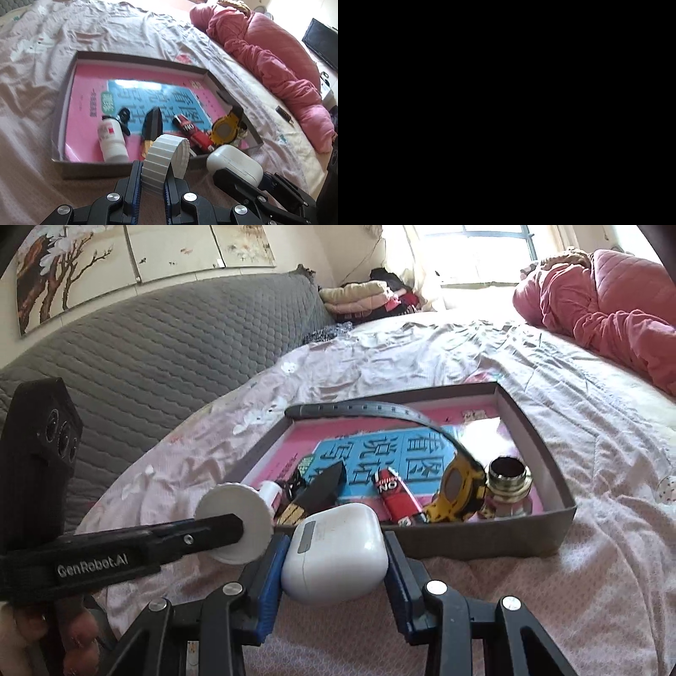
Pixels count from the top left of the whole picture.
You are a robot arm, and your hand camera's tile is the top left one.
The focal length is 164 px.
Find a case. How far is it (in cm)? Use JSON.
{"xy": [234, 165], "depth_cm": 12.1}
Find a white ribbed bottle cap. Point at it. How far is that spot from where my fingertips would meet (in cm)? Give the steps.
Where the fingertips would meet: pixel (153, 165), depth ≈ 13.1 cm
White ribbed bottle cap: pixel (166, 156), depth ≈ 10.2 cm
Forward = object depth - fingertip depth = 10.2 - 13.1 = -2.9 cm
Right of the fingertips ≈ 0.8 cm
Down from the fingertips ≈ -1.4 cm
Distance = sqrt(forward^2 + right^2 + down^2) = sqrt((-2.9)^2 + 0.8^2 + (-1.4)^2) = 3.3 cm
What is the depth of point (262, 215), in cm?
8.1
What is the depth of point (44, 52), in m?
0.271
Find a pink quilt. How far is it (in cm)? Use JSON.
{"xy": [275, 52], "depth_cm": 67.0}
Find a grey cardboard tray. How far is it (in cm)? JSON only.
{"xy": [93, 169], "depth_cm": 13.8}
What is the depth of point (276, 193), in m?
0.126
